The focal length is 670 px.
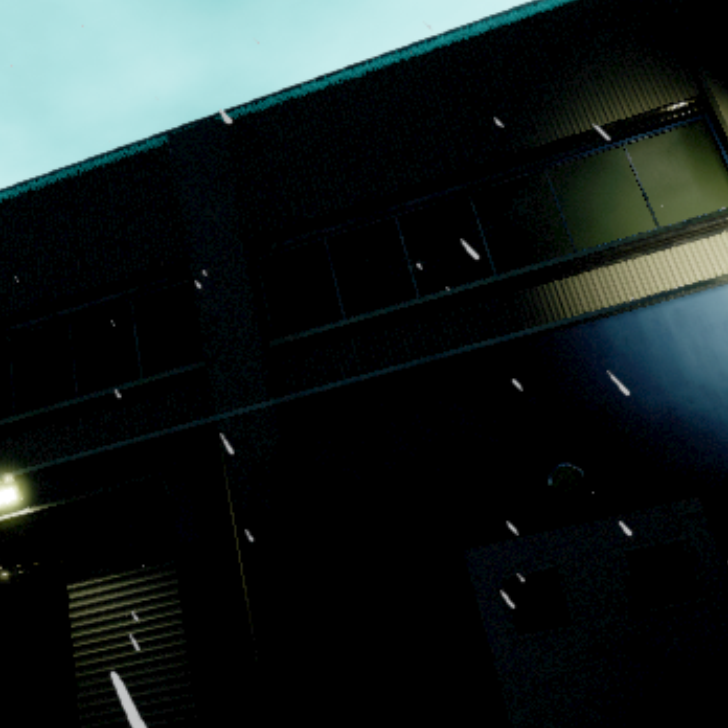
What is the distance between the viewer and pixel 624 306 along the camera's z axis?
904cm

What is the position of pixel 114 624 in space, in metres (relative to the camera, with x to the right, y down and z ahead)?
(-3.71, 3.81, 9.95)

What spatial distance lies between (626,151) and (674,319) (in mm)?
2607

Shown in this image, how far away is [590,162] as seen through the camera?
992cm

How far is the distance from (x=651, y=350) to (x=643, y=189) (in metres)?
2.39

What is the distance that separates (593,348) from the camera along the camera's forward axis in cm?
926

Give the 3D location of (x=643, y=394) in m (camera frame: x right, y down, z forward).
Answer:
(3.63, 0.35, 9.03)

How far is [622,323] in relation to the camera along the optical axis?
926cm

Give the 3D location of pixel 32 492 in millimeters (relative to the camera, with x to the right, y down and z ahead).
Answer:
(-5197, 1972, 10323)

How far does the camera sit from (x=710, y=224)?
9317mm

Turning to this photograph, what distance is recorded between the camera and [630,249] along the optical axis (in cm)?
943

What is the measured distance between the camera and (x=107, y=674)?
9821 millimetres

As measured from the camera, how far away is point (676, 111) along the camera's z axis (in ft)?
31.9

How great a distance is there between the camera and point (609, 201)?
975cm
